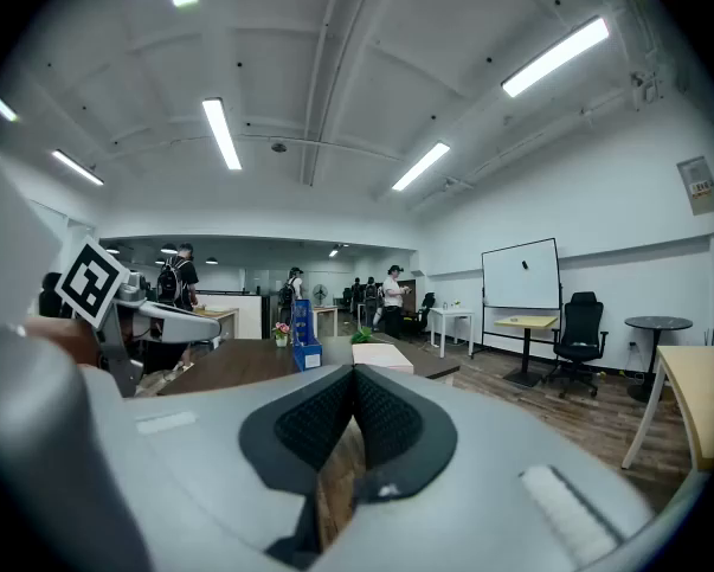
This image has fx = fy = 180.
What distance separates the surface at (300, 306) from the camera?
0.931 meters
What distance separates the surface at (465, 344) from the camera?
3.141 meters
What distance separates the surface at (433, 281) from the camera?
3.867 meters
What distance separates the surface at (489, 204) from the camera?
2.424 meters
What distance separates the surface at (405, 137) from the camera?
2.175 meters
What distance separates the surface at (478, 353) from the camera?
2.593 meters
